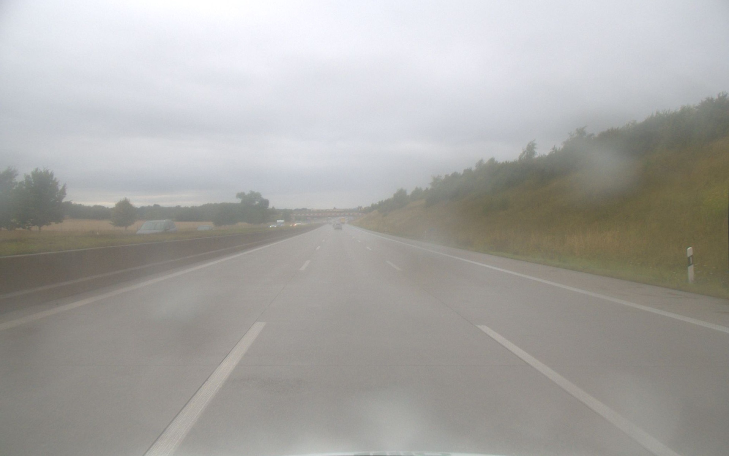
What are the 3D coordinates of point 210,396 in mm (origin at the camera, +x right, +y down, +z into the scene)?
(-1448, 1477, 5532)

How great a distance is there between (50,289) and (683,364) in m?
10.9

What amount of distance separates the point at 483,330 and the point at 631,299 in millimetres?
6194

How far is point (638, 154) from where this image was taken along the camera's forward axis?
52453mm

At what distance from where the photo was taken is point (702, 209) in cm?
2682

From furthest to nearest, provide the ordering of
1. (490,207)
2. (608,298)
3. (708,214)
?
(490,207) > (708,214) > (608,298)

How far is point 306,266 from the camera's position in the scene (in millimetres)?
22784

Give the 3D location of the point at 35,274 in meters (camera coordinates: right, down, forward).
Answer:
(-6.31, 0.90, 11.54)

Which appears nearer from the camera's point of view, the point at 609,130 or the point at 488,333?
the point at 488,333

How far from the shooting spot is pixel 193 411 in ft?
17.0

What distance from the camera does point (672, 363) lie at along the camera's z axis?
7.04m

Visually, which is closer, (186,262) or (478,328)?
(478,328)

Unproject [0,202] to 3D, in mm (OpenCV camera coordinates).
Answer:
(-40666, -2293, 67331)

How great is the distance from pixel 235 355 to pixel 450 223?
5874 centimetres

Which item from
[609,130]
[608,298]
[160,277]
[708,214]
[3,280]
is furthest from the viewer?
[609,130]

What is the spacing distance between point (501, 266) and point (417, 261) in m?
4.11

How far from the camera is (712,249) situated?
857 inches

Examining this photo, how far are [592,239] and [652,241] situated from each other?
17.3 feet

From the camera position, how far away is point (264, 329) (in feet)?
29.6

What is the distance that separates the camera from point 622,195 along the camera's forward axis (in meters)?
39.3

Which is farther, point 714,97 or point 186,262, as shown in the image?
point 714,97

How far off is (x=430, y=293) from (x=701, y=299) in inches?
237

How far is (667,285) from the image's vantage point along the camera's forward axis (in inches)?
656
